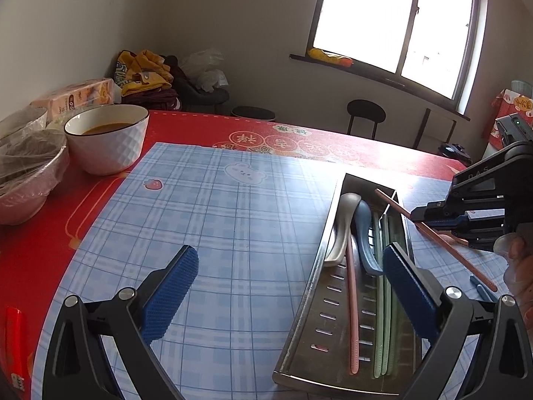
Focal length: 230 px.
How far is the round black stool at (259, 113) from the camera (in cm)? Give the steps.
Real size ≈ 22.6 cm
Opposite edges: (231, 110), (275, 116)
Size in pixels = √((275 − 231)² + (116 − 110)²) = 44 px
Distance from the camera = focal length × real size / size in pixels = 230 × 22.6 / 44 = 118.1 cm
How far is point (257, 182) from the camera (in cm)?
32.8
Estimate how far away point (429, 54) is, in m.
1.320
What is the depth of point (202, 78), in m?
0.916
